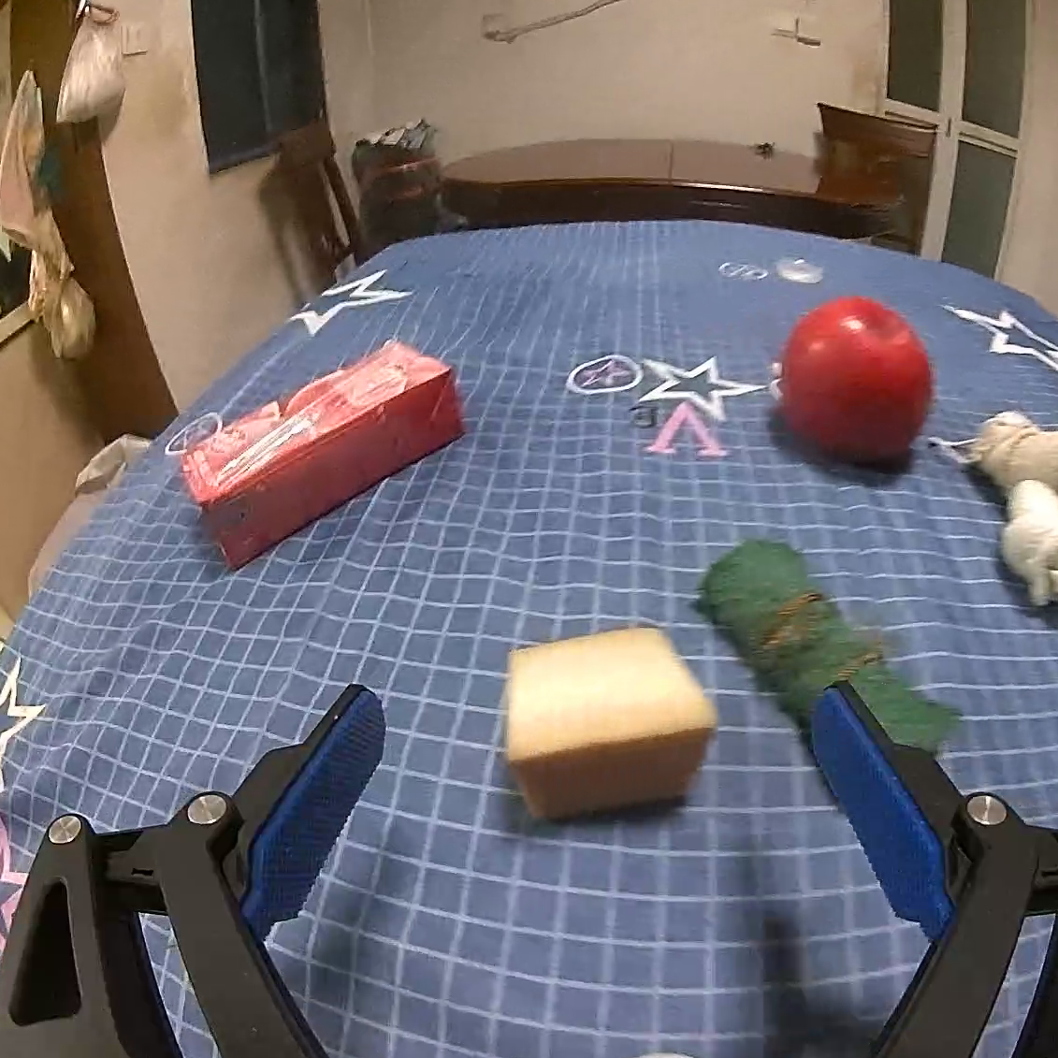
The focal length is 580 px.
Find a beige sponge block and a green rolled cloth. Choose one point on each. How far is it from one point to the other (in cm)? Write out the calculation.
Beige sponge block: pixel (604, 734), depth: about 12.0 cm
Green rolled cloth: pixel (805, 631), depth: about 16.2 cm
Difference in the image plane: about 6.2 cm
Depth difference = 16.2 - 12.0 = 4.2 cm
Total distance = sqrt(difference in the image plane^2 + depth difference^2) = sqrt(6.2^2 + 4.2^2) = 7.5 cm
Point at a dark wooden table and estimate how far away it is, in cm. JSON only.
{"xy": [656, 182], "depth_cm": 85.2}
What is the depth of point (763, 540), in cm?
19.9
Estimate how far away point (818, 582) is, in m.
0.203
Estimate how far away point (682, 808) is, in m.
0.145
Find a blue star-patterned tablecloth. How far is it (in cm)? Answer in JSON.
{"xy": [506, 500], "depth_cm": 24.1}
